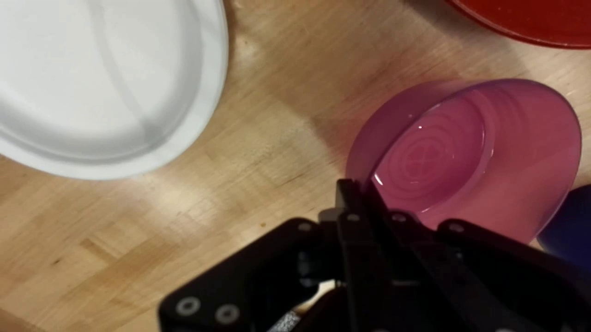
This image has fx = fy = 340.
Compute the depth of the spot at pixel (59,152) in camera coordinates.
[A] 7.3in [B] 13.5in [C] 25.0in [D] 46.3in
A
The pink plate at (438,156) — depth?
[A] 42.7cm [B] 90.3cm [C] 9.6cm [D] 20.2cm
D
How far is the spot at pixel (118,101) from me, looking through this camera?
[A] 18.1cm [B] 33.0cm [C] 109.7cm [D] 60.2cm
A
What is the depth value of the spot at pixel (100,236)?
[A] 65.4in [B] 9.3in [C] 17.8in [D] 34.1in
B
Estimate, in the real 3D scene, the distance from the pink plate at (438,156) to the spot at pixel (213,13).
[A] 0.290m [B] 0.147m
B
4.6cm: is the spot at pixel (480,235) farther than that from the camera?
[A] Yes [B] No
A
